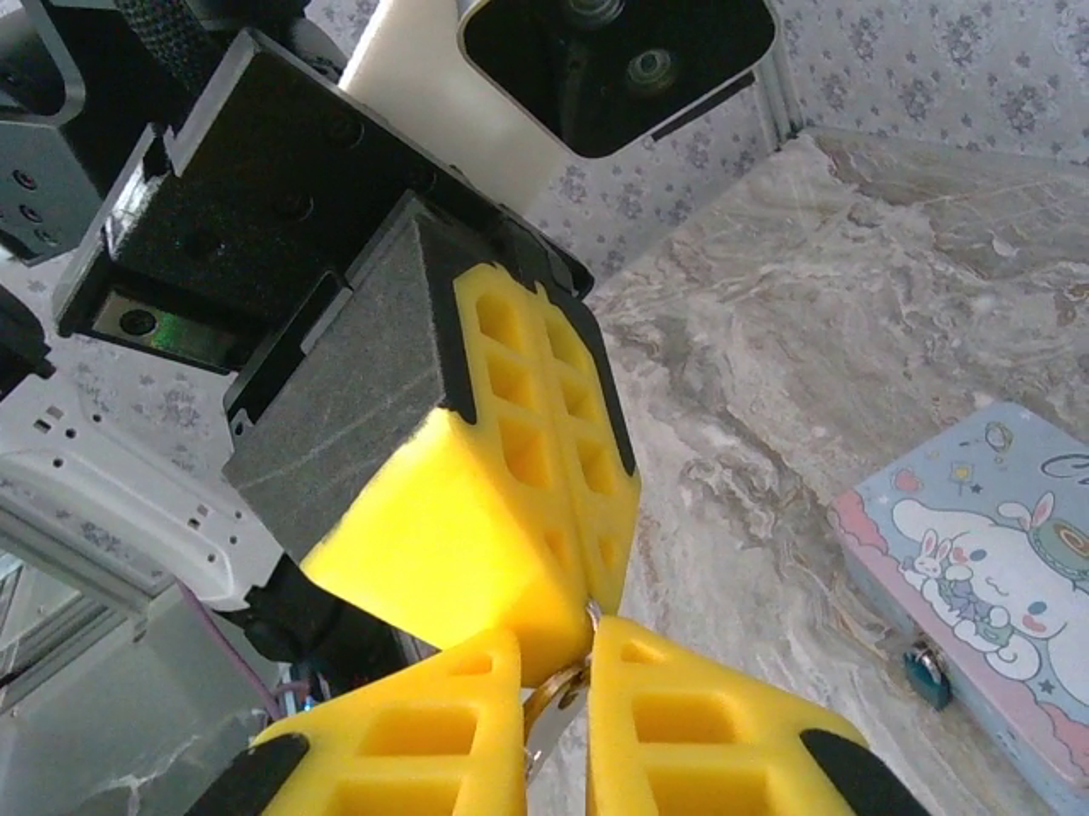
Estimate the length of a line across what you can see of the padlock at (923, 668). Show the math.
Physical span ≈ 3.4 cm
Endpoints: (907, 649), (949, 699)
Span in pixels = sqrt((949 - 907)^2 + (699 - 649)^2) = 65 px
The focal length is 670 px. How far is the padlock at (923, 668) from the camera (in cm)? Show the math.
Depth = focal length * physical span / span in pixels = 670 * 3.4 / 65 = 35.0 cm
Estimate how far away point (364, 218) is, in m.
0.118
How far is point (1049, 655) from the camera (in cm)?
29.4
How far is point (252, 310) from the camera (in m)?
0.123
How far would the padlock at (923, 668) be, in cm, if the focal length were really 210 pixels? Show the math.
Depth = focal length * physical span / span in pixels = 210 * 3.4 / 65 = 11.0 cm
